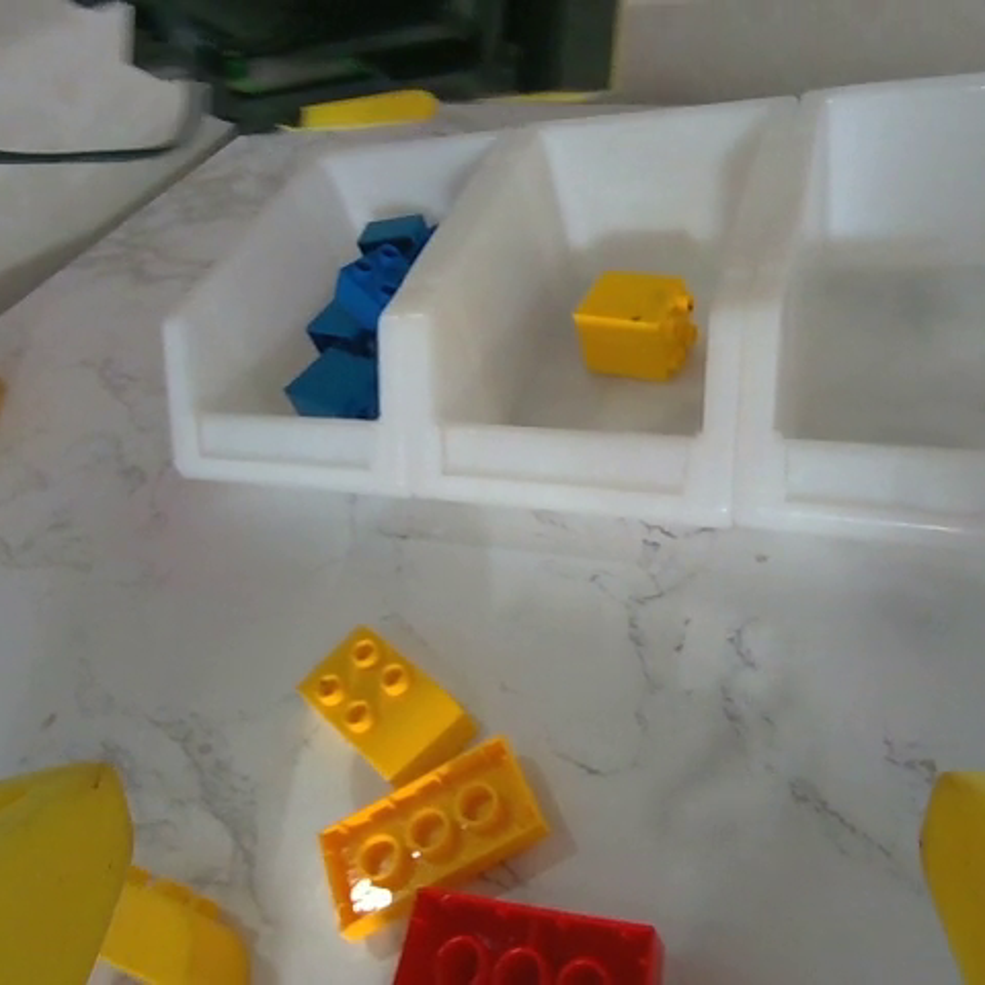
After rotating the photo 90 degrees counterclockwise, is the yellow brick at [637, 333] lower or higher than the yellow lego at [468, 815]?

Higher

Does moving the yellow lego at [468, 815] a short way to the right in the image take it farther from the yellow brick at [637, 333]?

No

